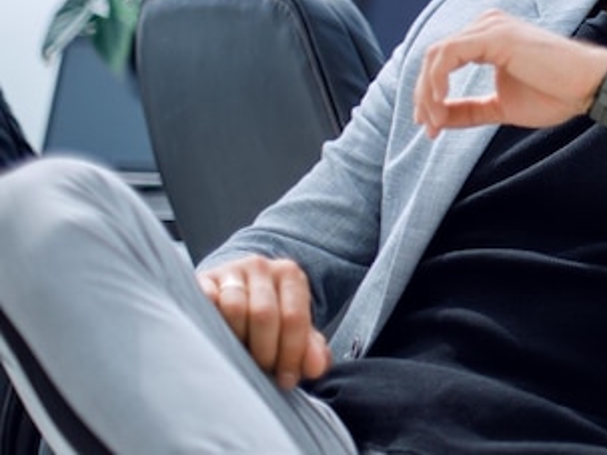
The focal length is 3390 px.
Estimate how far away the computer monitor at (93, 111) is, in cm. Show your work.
Endpoints: (75, 39), (159, 186)
True span ≈ 29.5 cm
Apparent span = sqrt((159 - 75)^2 + (186 - 39)^2) = 169 px
Distance from the camera = focal length * true span / apparent span = 3390 * 29.5 / 169 = 591.7 cm
